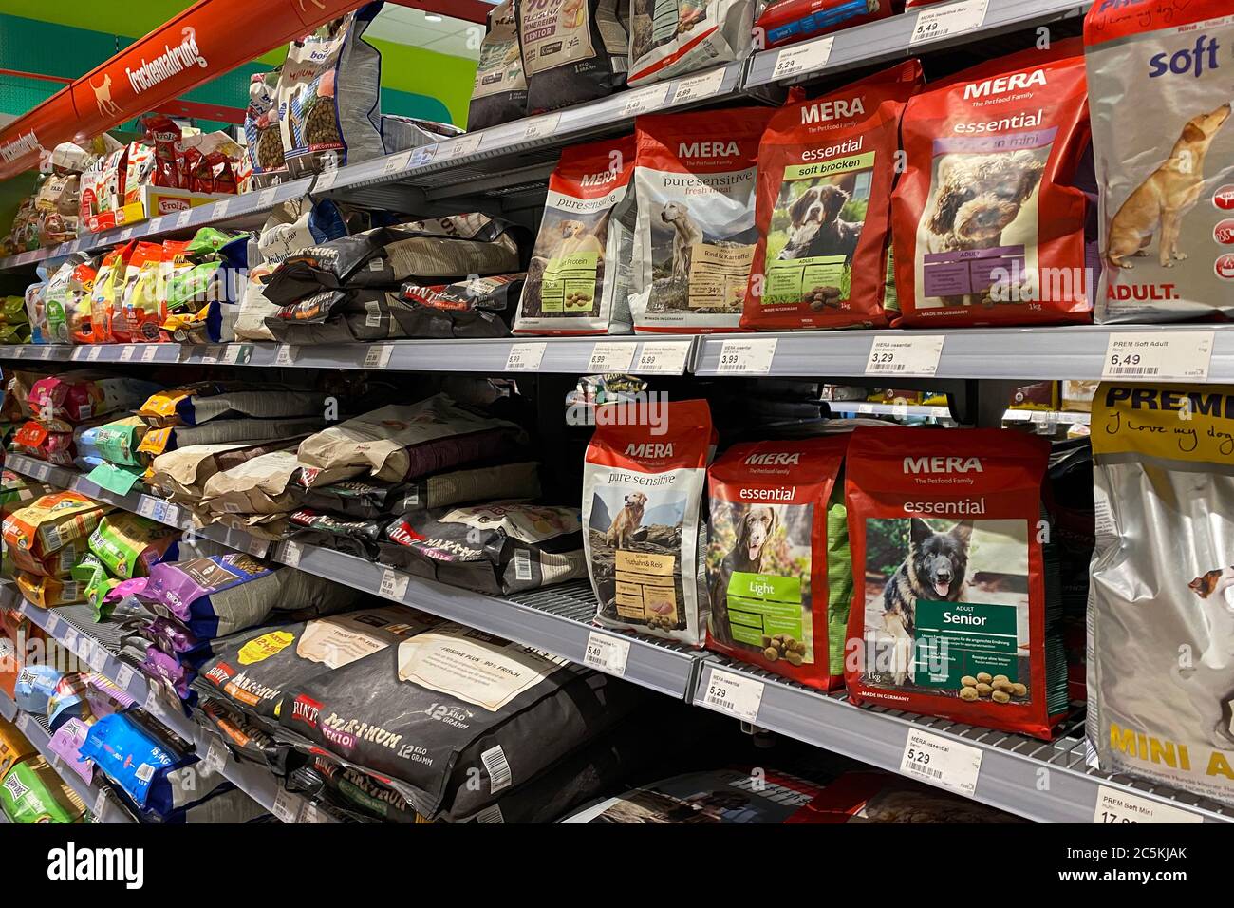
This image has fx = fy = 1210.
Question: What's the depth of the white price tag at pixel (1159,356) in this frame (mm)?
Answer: 842 millimetres

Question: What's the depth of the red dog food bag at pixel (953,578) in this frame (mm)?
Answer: 995 millimetres

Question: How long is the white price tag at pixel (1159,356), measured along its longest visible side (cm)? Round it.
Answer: 7 centimetres

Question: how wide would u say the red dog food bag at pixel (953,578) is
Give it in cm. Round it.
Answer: 17 centimetres

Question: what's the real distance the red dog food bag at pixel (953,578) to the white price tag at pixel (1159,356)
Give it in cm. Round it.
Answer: 25 centimetres

